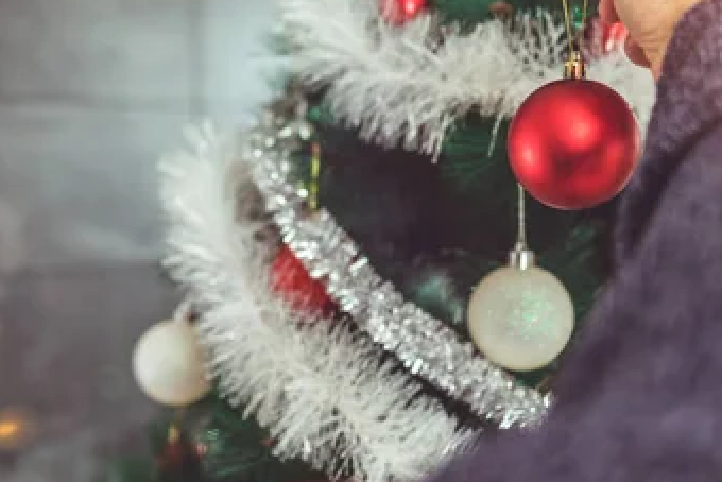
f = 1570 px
How wide must the gripper open to fit around the large red bauble at (574,145)? [mm] Reply in plain English.

In reality, the large red bauble at (574,145) is 60 mm wide.

Where along the depth axis is the ornament hanging loop at (565,11), counting from the camera? [mm] Reply in plain English.

In camera coordinates, the ornament hanging loop at (565,11) has a depth of 773 mm.

open gripper how much for the silver tinsel garland at (372,289)? [mm] Reply in plain English.

Measured across, the silver tinsel garland at (372,289) comes to 27 mm.

Quick check: how far is the white christmas ornament at (521,315) from the large red bauble at (574,145)? [mm] Reply in plain English.

The large red bauble at (574,145) lies at a distance from the white christmas ornament at (521,315) of about 135 mm.

would the white christmas ornament at (521,315) be more than 130 mm across

no

